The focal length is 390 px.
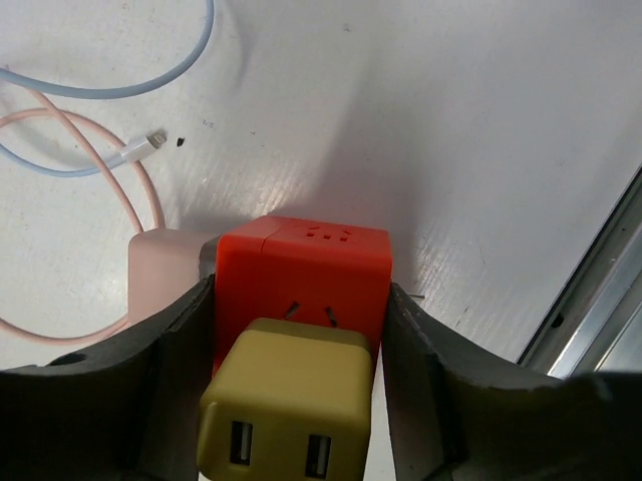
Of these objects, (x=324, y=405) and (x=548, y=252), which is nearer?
(x=324, y=405)

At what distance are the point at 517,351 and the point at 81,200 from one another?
8.98 inches

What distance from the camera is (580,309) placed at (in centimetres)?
17.9

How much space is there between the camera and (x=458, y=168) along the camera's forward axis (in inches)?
6.82

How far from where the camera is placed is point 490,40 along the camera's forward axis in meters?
0.16

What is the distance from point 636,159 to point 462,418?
16.4cm

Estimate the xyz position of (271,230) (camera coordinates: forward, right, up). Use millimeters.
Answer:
(146, -18, 4)

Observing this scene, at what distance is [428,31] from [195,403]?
0.17m

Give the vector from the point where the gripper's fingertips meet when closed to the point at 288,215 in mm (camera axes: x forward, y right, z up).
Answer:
(37, -9, 31)

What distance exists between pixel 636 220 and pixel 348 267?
136 millimetres

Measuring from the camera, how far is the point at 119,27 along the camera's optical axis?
7.02 inches

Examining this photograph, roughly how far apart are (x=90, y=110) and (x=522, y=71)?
0.646 ft

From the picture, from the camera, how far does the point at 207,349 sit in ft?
0.40

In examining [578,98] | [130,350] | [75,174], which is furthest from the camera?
[75,174]

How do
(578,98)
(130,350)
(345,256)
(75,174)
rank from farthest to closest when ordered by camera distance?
1. (75,174)
2. (578,98)
3. (345,256)
4. (130,350)

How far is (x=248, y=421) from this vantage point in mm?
88

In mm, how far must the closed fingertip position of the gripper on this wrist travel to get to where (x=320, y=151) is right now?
67

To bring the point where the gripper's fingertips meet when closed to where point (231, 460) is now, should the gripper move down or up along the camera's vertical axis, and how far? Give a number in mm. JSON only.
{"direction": "down", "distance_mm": 33}

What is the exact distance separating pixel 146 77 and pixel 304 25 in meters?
0.08

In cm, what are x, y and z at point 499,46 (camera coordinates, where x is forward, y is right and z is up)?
(16.2, 7.5, 8.2)

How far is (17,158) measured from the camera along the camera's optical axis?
19.7cm

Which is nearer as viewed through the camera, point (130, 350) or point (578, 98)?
point (130, 350)

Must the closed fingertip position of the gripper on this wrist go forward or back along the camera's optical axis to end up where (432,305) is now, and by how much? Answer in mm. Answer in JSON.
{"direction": "forward", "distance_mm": 38}

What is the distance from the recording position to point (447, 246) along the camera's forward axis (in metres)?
0.18

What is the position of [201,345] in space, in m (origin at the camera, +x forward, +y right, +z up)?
(0.115, -0.035, -0.030)

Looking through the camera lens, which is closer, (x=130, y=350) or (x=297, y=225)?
(x=130, y=350)

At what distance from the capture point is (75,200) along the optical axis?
0.20 meters
